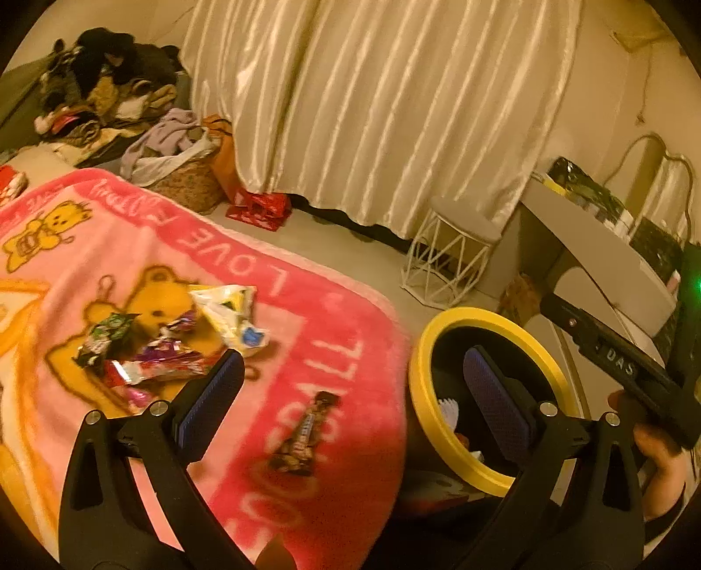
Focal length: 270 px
(1) From the camera, how far is pixel (437, 204) in m? Leave out the unit.
Solution: 1.109
(2) Determine whether pixel (202, 100) or pixel (564, 353) is closer to the camera.
Solution: pixel (564, 353)
(3) Q: distance between pixel (262, 162) and pixel (244, 152) in m? Leave out the unit.
Solution: 0.116
(4) What's the additional depth of pixel (262, 162) compared with pixel (196, 294) in m? Leave out the unit.
Solution: 0.999
(5) depth from camera for pixel (244, 152)
[m] Leave out the unit.
Solution: 1.208
